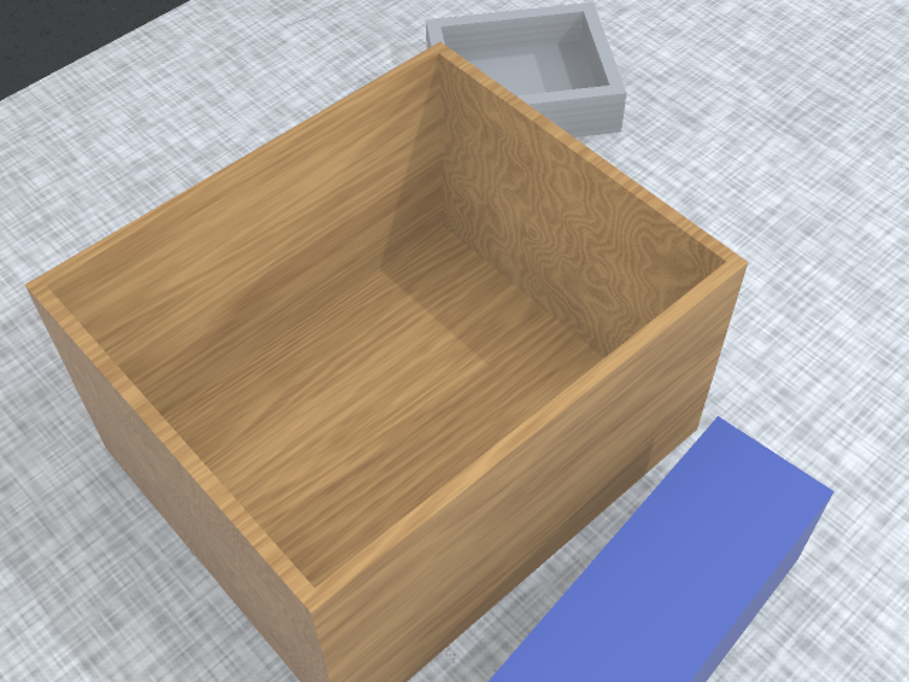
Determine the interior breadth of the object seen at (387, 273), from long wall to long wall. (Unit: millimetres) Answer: 117
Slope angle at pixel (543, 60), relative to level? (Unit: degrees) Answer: 0
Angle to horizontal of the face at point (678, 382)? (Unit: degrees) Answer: 90
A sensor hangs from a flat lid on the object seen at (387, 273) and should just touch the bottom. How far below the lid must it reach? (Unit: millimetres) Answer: 81
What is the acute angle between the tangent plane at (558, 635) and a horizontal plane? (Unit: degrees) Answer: 0
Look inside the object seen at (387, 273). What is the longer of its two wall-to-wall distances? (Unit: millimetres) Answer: 141
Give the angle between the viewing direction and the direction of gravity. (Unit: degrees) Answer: 37
